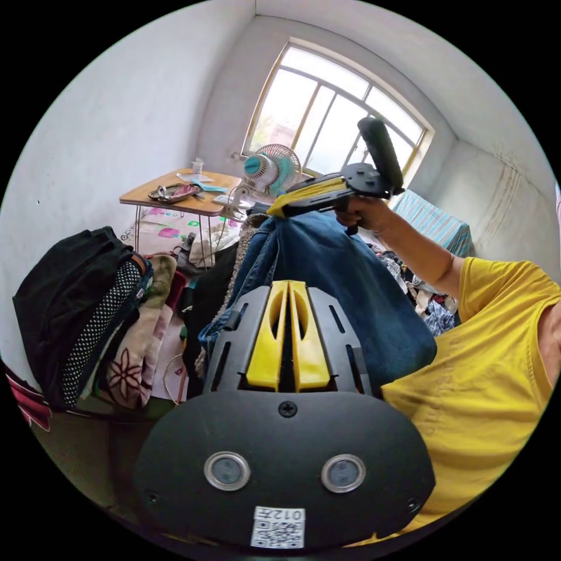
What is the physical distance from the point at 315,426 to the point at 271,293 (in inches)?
3.23

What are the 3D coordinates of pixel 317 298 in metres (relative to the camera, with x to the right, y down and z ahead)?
(0.023, 0.008, 0.104)

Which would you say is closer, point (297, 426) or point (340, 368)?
point (297, 426)

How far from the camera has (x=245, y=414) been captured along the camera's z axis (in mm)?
44

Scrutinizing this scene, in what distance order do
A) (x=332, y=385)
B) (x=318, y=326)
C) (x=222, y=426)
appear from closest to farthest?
(x=222, y=426), (x=332, y=385), (x=318, y=326)

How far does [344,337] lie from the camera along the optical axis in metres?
0.079

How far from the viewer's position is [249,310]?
0.309 feet

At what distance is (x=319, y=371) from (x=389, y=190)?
20.5 cm

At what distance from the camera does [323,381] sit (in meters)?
0.061

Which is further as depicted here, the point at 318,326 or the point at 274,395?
the point at 318,326

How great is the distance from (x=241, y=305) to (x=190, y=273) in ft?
3.075

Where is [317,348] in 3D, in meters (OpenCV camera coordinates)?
(0.017, 0.030, 0.075)

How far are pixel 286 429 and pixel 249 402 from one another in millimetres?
15

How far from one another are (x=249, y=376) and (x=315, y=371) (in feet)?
0.092

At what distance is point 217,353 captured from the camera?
71 millimetres

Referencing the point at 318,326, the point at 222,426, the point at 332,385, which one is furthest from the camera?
the point at 318,326

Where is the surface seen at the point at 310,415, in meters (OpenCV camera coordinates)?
(0.009, 0.043, 0.044)

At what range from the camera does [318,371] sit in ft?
0.213

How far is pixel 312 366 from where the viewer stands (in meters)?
0.067

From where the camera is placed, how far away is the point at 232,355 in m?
0.070

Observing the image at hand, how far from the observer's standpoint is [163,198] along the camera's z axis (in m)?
0.529

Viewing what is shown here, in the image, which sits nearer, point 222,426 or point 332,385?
point 222,426
